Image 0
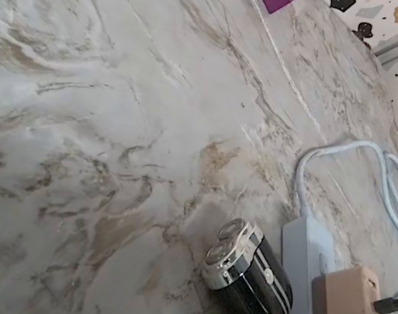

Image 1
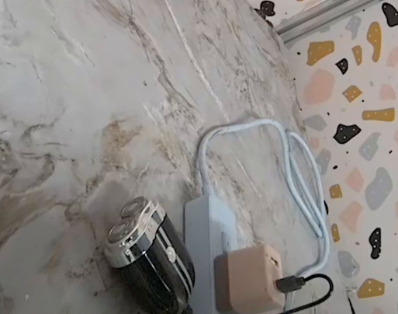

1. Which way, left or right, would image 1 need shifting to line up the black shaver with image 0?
Right
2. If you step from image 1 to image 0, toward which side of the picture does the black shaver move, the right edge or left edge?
Right edge
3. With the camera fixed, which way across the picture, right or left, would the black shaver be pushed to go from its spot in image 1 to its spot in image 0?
Right
